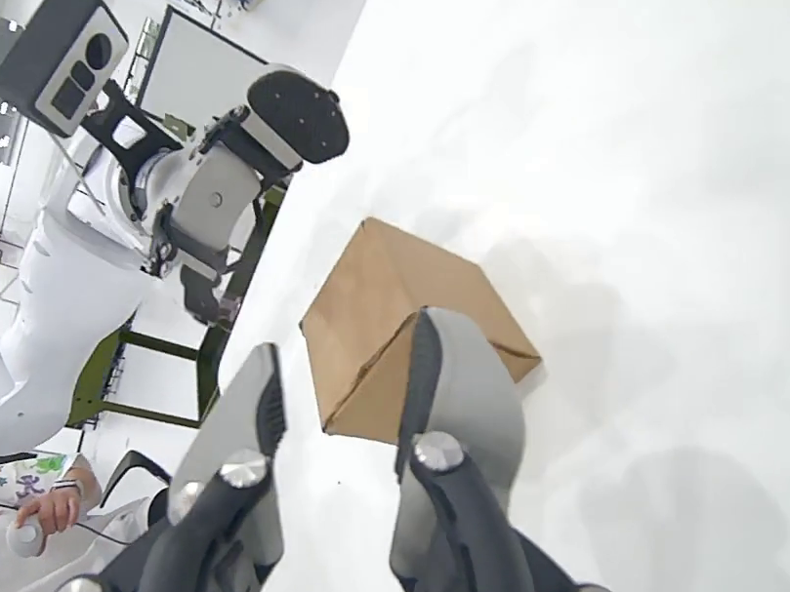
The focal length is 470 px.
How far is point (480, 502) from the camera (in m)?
0.08
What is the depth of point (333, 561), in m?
0.34
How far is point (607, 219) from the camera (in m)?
0.21
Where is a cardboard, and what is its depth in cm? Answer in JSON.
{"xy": [388, 275], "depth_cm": 21.8}
